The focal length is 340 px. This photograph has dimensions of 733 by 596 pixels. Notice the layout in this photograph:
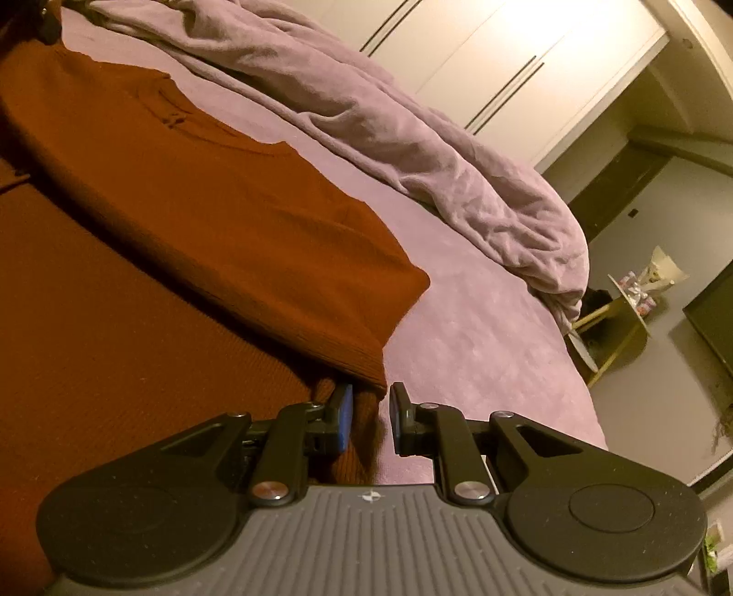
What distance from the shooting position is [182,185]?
17.4 centimetres

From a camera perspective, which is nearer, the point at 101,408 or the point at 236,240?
the point at 101,408

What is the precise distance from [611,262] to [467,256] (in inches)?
96.26

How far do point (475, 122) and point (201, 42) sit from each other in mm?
1764

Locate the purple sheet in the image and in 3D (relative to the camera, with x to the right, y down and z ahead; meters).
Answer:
(481, 348), at (0.098, 0.035, 0.294)

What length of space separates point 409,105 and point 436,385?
1.827ft

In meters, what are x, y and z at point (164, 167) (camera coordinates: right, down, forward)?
(-0.131, -0.090, 0.173)

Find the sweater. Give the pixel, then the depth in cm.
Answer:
(220, 215), 18.3 cm

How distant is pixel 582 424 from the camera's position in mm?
334

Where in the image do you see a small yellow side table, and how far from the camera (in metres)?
(628, 321), 1.638 metres

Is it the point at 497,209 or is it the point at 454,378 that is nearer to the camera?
the point at 454,378

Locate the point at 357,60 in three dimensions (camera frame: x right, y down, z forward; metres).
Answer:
(-0.038, -0.635, 0.702)

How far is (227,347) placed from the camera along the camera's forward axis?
13.4 cm

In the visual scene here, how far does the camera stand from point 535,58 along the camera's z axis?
1.421 m

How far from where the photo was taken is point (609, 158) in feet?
9.106

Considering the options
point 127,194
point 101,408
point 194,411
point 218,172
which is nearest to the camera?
point 101,408

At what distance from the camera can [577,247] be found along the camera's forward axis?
60.0cm

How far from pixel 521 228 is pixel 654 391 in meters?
1.529

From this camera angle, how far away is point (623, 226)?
2.223 metres

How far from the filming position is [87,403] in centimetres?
7.6
